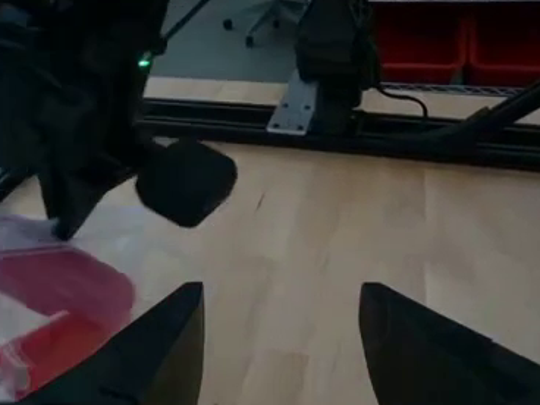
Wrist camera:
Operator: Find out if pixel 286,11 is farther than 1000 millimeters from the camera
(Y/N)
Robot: Y
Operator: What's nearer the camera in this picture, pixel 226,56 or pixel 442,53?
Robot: Going with pixel 442,53.
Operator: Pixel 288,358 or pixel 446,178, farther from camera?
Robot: Pixel 446,178, I'd say.
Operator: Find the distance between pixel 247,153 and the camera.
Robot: About 603 millimeters from the camera.
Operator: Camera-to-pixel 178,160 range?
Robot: About 259 millimeters.
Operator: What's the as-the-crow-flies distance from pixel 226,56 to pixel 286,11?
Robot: My estimate is 628 millimeters.
